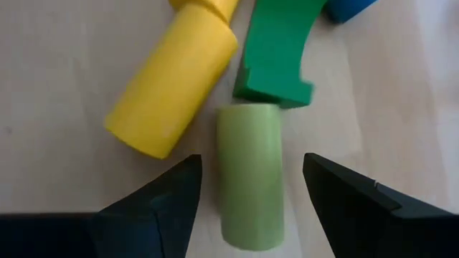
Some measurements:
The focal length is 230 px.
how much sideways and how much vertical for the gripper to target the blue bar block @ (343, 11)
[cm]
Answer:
right by 4.5 cm; up by 6.9 cm
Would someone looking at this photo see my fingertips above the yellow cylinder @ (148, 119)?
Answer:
no
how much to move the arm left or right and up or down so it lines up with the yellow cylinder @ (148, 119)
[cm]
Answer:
left by 4.1 cm; up by 2.7 cm
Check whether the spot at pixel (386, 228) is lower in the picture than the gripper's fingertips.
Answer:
yes
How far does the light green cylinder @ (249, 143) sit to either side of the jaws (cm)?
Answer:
left by 0.2 cm
